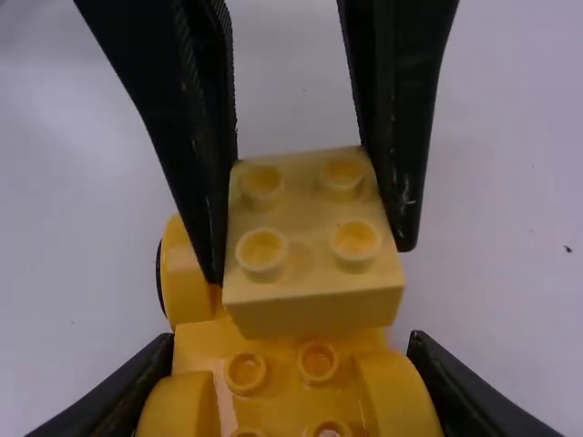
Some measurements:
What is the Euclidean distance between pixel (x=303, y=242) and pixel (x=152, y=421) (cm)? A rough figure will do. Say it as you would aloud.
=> four centimetres
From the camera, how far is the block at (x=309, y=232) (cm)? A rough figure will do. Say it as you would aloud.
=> seven centimetres
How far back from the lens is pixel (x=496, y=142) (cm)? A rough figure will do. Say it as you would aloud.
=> fifteen centimetres
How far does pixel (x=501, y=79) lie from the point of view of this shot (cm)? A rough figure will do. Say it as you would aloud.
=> eighteen centimetres
